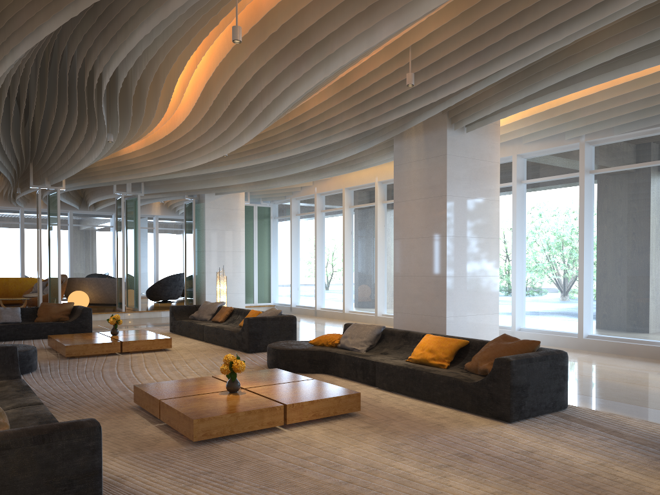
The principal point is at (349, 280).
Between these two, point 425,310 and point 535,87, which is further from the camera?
point 425,310

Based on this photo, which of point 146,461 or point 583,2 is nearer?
point 146,461

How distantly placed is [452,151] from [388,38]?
3180mm

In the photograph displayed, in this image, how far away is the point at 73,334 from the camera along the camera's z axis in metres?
9.89

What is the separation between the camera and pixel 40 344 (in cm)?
1025

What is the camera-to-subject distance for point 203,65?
805 cm

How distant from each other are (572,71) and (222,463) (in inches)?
213

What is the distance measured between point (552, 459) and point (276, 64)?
5.24m

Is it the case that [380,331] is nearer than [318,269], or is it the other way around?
[380,331]

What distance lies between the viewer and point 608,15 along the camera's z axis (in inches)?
195

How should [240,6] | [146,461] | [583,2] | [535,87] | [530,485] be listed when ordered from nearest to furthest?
1. [530,485]
2. [146,461]
3. [583,2]
4. [240,6]
5. [535,87]

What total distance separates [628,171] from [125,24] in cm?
762

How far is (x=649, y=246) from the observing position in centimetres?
894

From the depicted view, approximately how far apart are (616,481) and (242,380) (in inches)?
141

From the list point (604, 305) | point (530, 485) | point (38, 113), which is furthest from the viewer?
point (38, 113)

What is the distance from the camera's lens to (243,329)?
922 cm

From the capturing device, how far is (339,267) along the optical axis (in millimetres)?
15705

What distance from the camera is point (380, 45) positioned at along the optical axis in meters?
6.32

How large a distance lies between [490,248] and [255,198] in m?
10.3

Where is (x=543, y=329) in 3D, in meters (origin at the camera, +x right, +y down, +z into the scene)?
(3.56, 0.90, 10.50)

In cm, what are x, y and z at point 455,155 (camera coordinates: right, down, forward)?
(164, -195, 886)

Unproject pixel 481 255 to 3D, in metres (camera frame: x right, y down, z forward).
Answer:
(2.13, -0.40, 9.26)

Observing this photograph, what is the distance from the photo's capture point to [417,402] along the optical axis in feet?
19.1
